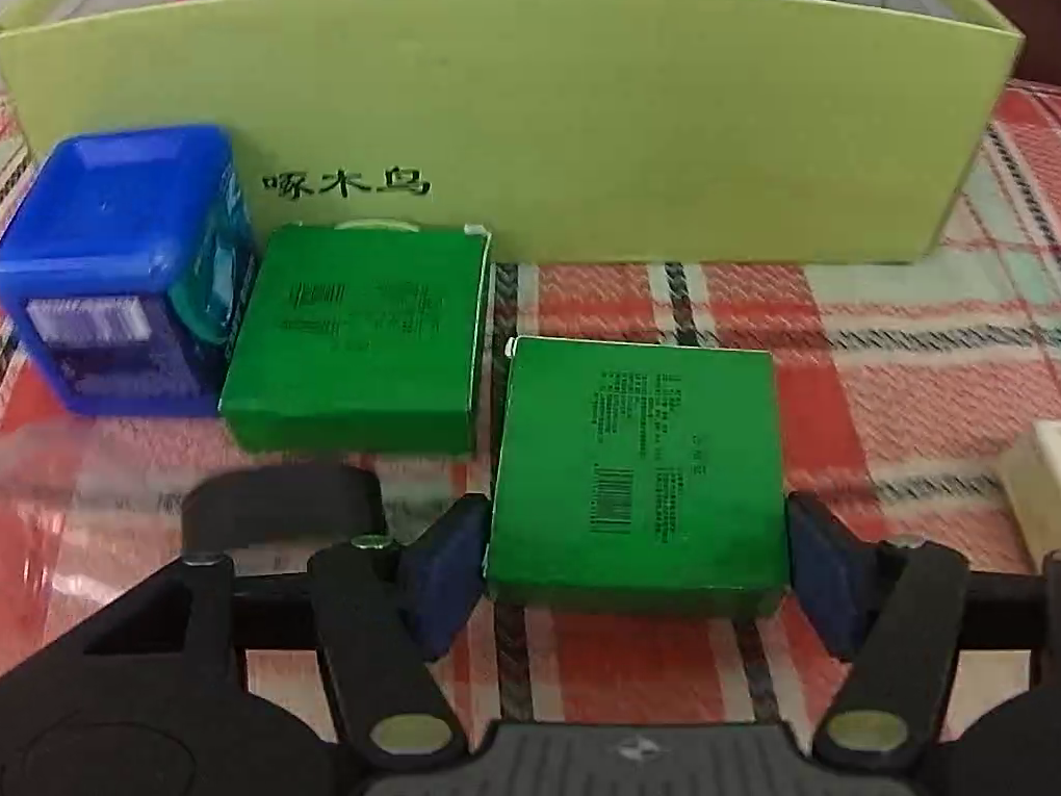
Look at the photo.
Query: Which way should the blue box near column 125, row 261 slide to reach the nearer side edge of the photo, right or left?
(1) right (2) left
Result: 2
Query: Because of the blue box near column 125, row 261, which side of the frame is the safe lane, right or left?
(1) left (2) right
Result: 2
